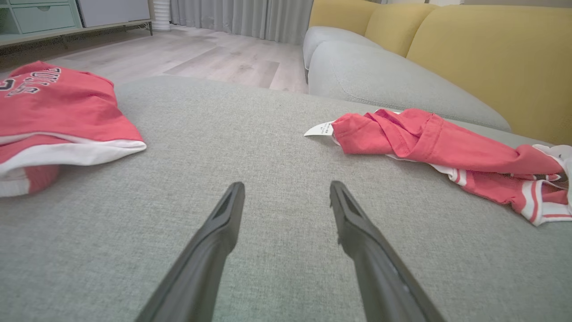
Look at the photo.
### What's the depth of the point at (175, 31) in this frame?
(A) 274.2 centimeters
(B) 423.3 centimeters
(A) 274.2 centimeters

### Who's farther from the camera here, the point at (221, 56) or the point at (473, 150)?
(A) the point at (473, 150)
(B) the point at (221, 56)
(B) the point at (221, 56)

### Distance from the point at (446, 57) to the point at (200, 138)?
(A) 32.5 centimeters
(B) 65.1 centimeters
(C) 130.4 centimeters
(C) 130.4 centimeters

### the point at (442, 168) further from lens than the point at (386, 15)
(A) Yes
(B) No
(B) No

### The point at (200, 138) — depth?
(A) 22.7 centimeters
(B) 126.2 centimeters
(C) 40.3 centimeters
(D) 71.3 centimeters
(A) 22.7 centimeters

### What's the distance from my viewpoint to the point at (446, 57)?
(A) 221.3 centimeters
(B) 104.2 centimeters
(B) 104.2 centimeters

